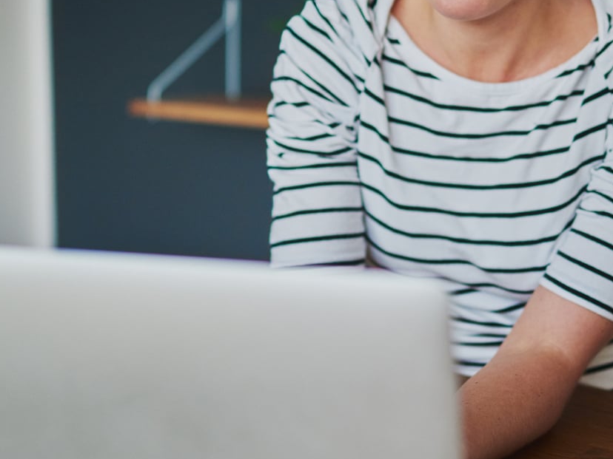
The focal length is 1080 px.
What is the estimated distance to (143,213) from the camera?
3230 millimetres

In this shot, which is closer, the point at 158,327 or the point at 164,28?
the point at 158,327

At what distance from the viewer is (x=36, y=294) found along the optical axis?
1.94 ft

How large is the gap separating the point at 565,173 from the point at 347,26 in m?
0.34

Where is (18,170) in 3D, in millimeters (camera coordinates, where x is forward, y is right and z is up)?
(3513, -893, 188)

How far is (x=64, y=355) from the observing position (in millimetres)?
597

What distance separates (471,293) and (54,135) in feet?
7.76

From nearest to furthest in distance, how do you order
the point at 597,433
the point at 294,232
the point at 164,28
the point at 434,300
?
the point at 434,300 → the point at 597,433 → the point at 294,232 → the point at 164,28

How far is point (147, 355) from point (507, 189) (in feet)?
2.65

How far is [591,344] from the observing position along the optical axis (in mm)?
1093

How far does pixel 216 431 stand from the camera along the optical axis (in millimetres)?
580

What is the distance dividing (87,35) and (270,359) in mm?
2857

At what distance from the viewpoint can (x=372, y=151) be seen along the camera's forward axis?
4.48ft

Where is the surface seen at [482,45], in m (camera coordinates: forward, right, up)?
(1.33, 0.22, 0.23)

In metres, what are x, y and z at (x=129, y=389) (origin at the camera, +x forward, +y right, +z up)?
(0.59, -0.09, -0.08)

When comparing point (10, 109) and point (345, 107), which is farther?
point (10, 109)

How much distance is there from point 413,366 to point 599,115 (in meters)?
0.82

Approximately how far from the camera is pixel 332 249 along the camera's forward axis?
1319mm

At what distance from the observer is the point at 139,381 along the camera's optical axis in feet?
1.92

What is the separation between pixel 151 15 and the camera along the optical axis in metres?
3.09

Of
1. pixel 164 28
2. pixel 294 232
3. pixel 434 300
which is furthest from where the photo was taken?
pixel 164 28

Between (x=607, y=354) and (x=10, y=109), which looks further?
(x=10, y=109)

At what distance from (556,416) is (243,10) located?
2054mm
